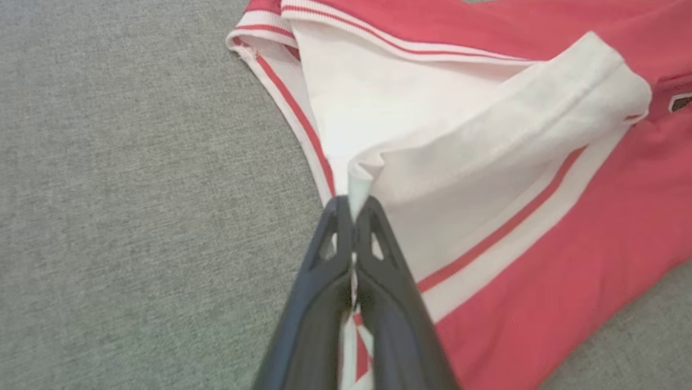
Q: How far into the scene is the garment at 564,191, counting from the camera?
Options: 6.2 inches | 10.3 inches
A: 6.2 inches
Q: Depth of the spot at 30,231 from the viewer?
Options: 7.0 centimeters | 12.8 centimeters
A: 12.8 centimeters
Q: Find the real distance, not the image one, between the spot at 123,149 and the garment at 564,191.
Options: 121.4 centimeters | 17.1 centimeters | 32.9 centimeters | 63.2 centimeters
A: 17.1 centimeters
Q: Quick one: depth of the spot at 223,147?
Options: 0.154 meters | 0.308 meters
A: 0.154 meters
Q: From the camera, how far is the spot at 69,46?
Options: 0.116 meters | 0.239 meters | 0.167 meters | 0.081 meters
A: 0.167 meters
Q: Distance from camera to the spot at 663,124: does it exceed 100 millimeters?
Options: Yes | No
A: Yes
